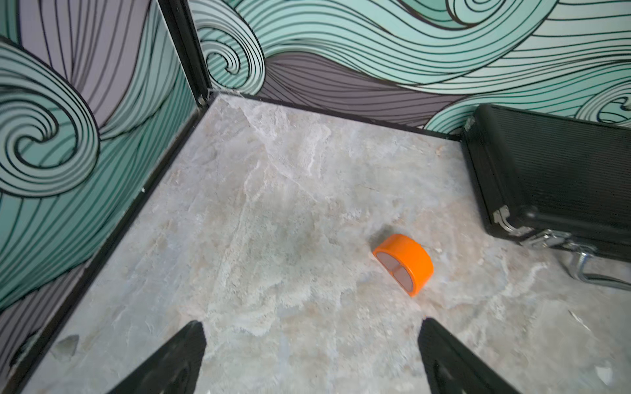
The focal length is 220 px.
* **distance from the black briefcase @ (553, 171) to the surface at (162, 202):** 52.1 cm.
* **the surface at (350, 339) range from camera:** 23.2 cm.
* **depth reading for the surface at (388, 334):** 23.8 cm.
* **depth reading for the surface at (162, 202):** 29.7 cm.
